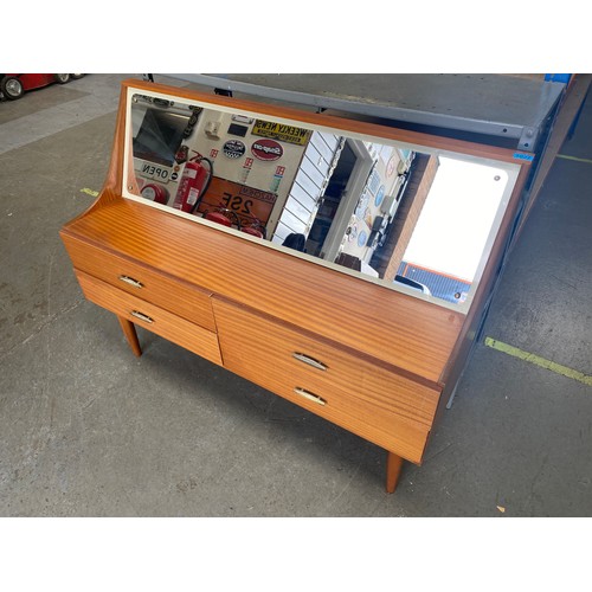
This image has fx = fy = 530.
### Need depth of the rectangular mirror from the camera. No need to be exact.
Maybe 1.6 m.

### Of the two, the spot at (276, 495) and the drawer at (327, 380), which one is farther back?
It's the spot at (276, 495).

### Give the depth of the spot at (523, 465) relative to the camera. No need to be exact.
1.7 m.

### How far is the drawer at (327, 380) away from the spot at (523, 465)? No need to be exact.
0.8 m or so.

### What distance is the mirror frame from the camera at? No need to be exact.
The camera is 1.4 m from the mirror frame.

